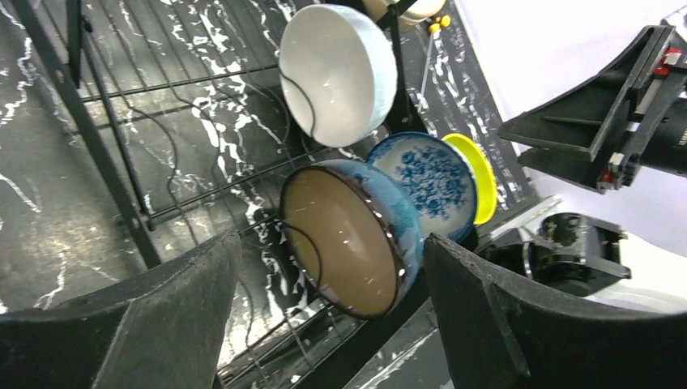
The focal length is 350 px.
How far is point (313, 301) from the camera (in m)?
0.316
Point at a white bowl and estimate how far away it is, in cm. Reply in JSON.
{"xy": [337, 62], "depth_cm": 31.0}
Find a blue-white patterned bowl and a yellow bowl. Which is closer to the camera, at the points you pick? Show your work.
Blue-white patterned bowl: pixel (354, 246), depth: about 27.5 cm
Yellow bowl: pixel (488, 190), depth: about 44.2 cm
Depths: 27.5 < 44.2
Closer to the camera: blue-white patterned bowl
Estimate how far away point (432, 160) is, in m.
0.317
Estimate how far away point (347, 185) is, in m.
0.218
